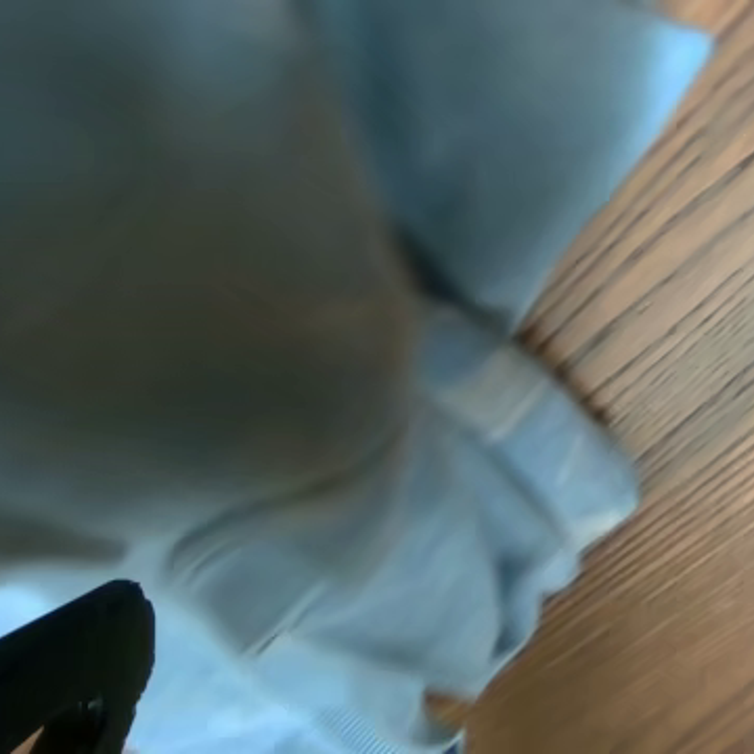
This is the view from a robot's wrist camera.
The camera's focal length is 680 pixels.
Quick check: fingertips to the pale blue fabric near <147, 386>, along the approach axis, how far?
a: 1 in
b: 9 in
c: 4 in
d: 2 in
d
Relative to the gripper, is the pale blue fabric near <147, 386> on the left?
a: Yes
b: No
a
